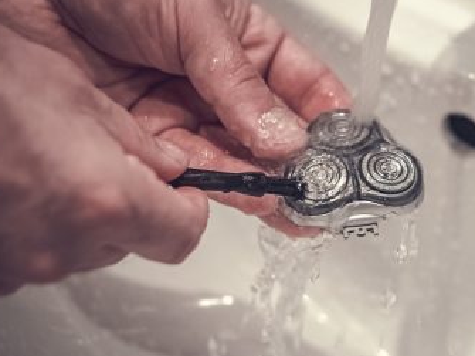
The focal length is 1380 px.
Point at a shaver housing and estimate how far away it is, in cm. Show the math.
Position in the image: (352, 178)
Edge pixels: (287, 178), (421, 176)
Span in pixels = √((421 - 287)² + (178 - 176)²) = 134 px
Actual span ≈ 5.3 cm
Distance = focal length × actual span / span in pixels = 1380 × 5.3 / 134 = 54.6 cm
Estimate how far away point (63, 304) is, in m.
0.612
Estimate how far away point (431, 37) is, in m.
0.621
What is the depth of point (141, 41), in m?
0.598
